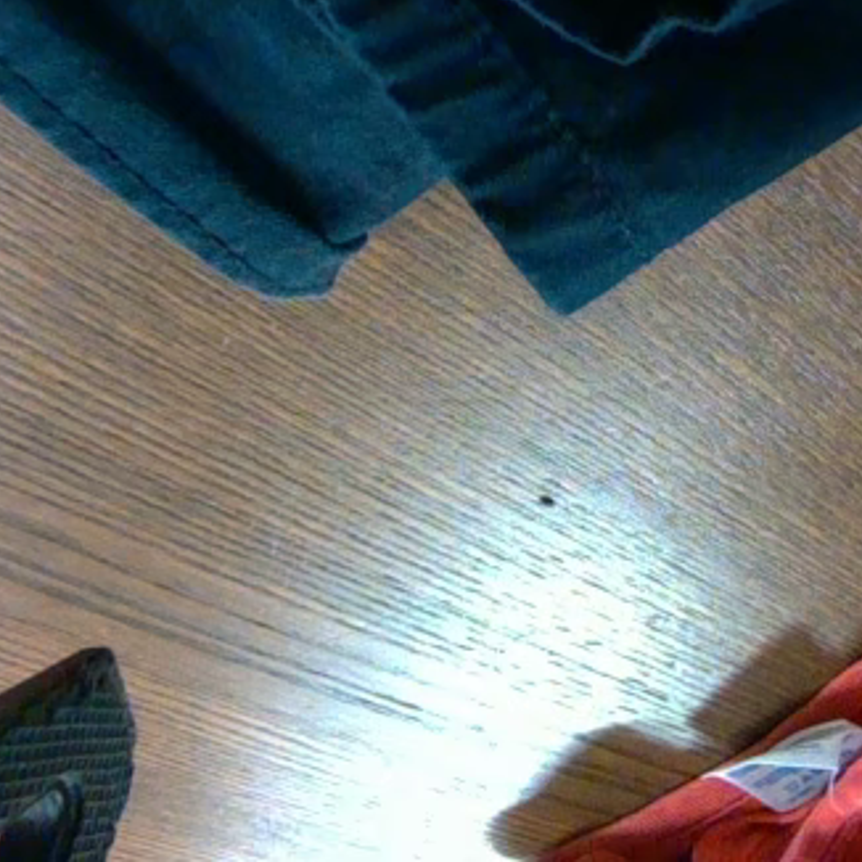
[INFO] fingertip aim correction toward the dark navy garment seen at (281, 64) (m; count right and up as positive): [-0.027, 0.063]
[INFO] fingertips to the small white label (m; count right and up and forward as positive): [0.057, -0.099, 0.071]
[INFO] end effector to the dark navy garment axial (m): 0.025
